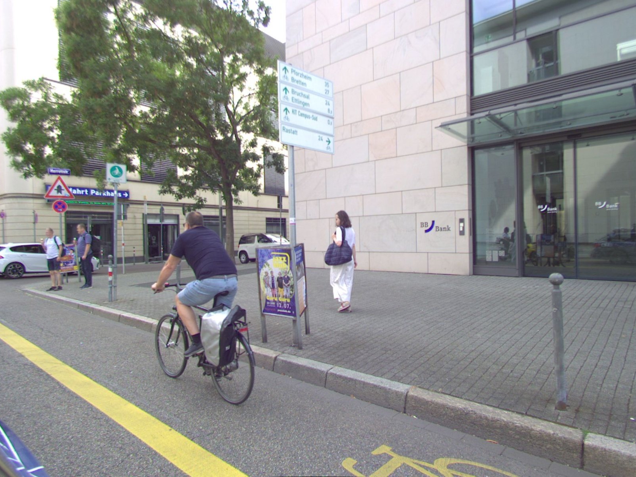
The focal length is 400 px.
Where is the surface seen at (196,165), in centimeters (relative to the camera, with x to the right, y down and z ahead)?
(-579, -340, 1888)

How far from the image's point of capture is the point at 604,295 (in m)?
7.13

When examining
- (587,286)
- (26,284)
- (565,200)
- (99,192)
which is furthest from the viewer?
(565,200)

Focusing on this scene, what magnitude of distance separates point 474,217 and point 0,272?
17584 mm

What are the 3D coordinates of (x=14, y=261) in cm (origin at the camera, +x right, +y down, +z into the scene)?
(-1231, 92, 1609)

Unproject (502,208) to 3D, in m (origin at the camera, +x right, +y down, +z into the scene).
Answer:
(12.54, -1.99, 26.91)

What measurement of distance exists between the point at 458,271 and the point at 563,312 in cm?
468

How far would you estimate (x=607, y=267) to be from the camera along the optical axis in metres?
8.89

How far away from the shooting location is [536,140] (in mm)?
9656

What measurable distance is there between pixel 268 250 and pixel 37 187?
79.1 ft

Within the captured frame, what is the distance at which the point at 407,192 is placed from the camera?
1157cm

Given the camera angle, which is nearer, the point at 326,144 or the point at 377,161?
the point at 326,144

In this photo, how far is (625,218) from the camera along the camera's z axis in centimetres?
868

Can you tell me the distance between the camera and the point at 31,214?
2289cm

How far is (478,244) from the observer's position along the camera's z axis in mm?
10773

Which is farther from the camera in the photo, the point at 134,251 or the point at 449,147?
the point at 134,251

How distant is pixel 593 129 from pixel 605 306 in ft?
14.9

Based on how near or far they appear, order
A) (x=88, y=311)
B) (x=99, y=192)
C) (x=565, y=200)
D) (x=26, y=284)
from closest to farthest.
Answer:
(x=88, y=311), (x=26, y=284), (x=99, y=192), (x=565, y=200)

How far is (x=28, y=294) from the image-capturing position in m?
11.9

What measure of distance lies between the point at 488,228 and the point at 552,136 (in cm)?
255

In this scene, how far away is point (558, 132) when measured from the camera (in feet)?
30.3

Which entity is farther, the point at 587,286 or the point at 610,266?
the point at 610,266

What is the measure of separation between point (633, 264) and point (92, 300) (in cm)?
1226
